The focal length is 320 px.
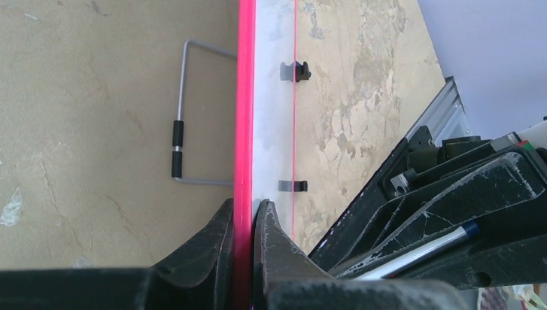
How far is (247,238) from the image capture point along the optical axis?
0.369ft

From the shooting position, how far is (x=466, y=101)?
799 mm

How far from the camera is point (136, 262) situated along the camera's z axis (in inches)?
12.07

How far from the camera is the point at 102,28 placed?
30.4 cm

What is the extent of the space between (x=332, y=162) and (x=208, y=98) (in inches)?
8.75

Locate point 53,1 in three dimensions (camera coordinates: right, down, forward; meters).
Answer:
(-0.196, -0.137, 0.280)

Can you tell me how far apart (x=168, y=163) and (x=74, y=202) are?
0.093 m

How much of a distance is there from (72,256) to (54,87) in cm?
14.8

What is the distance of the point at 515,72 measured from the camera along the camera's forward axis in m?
0.693

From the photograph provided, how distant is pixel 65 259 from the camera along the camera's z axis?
27.0 centimetres

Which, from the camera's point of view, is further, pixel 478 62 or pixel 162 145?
pixel 478 62

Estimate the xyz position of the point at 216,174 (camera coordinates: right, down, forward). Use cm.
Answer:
(-6.6, 2.3, 37.0)

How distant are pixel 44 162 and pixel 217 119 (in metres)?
0.177

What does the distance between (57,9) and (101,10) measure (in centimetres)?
3.7

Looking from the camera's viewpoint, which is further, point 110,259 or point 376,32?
point 376,32

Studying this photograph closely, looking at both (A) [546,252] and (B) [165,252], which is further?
(B) [165,252]

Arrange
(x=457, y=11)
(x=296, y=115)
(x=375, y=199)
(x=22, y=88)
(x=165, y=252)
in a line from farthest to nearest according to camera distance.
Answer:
(x=457, y=11) > (x=375, y=199) > (x=296, y=115) > (x=165, y=252) > (x=22, y=88)

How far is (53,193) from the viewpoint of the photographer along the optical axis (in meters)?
0.269

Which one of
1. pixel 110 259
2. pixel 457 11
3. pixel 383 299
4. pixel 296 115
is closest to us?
pixel 383 299

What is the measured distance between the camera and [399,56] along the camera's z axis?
65.2 centimetres

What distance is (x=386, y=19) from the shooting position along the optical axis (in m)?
0.632

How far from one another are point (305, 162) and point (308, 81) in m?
0.121

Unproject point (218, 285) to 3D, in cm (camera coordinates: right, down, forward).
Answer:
(-1.4, 3.4, 8.4)
